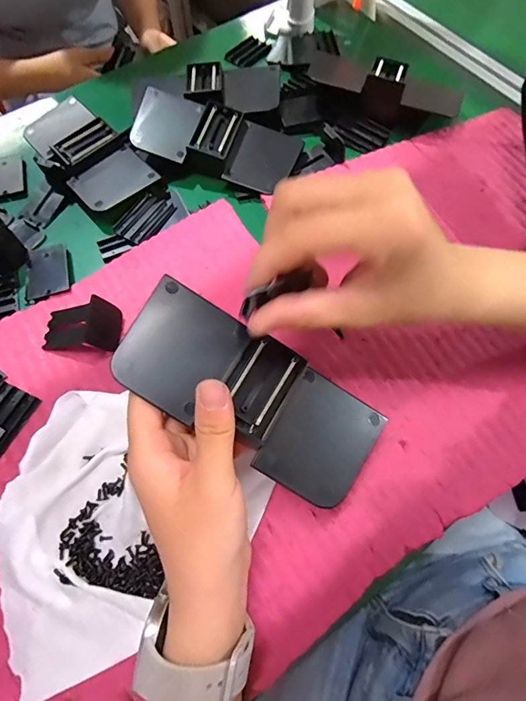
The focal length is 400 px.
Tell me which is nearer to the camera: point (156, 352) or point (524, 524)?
point (156, 352)

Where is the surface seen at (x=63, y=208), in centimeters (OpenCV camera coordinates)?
(-19.7, -14.0, 39.5)

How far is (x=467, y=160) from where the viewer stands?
408 mm

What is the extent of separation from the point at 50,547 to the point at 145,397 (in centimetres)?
12.9

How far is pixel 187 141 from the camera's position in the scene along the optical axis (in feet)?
1.277

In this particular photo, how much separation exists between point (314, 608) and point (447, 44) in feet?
2.055

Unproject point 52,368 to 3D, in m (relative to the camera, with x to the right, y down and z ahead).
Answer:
(-0.166, 0.015, 0.316)

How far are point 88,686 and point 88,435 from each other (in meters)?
0.147

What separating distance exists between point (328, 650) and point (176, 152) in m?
0.516

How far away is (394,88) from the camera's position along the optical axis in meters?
0.397

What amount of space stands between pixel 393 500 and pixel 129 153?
0.384 meters

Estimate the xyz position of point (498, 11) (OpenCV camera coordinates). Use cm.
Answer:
(66.6, -95.8, 113.1)

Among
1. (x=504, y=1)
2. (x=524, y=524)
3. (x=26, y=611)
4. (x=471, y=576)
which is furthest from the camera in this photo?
(x=504, y=1)

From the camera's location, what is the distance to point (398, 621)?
0.359 metres

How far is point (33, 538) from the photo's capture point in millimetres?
258

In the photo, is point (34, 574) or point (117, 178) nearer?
point (34, 574)

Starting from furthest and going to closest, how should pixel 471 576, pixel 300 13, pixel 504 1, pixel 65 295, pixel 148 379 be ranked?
1. pixel 504 1
2. pixel 300 13
3. pixel 471 576
4. pixel 65 295
5. pixel 148 379

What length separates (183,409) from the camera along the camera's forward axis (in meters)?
0.227

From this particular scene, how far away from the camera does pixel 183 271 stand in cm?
35.2

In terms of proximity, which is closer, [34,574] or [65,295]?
[34,574]

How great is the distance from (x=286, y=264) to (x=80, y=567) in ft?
0.748

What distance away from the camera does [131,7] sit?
70.3 centimetres

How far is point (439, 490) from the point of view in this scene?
27.7 cm
